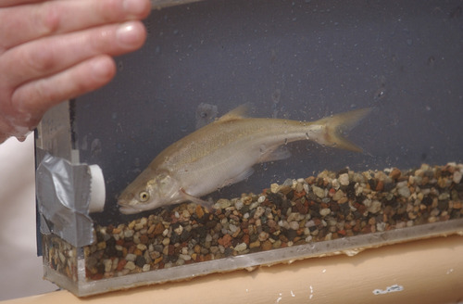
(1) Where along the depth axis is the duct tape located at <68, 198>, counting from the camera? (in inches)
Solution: Around 22.4 inches.
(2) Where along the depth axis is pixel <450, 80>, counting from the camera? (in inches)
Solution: Around 25.2 inches.
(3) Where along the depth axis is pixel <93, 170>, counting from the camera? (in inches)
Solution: Around 22.2 inches.
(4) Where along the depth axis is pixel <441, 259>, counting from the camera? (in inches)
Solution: Around 24.7 inches.
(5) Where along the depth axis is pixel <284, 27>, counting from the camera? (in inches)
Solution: Around 23.1 inches.
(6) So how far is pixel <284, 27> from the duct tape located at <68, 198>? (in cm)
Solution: Around 15.4 centimeters.
